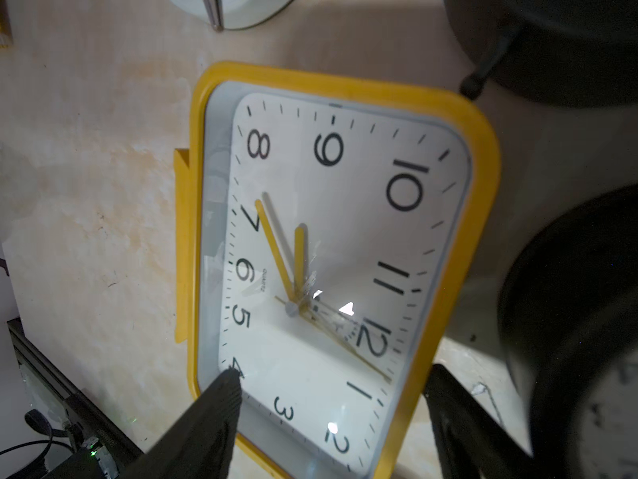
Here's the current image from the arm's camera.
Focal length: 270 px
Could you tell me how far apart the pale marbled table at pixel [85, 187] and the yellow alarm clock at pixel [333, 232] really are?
0.254m
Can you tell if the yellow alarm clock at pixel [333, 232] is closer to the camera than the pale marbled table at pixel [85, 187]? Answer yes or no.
Yes
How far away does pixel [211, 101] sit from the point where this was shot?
0.099m
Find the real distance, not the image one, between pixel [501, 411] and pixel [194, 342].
0.135m
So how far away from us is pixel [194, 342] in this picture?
0.134m
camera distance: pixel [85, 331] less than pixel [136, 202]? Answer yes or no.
No
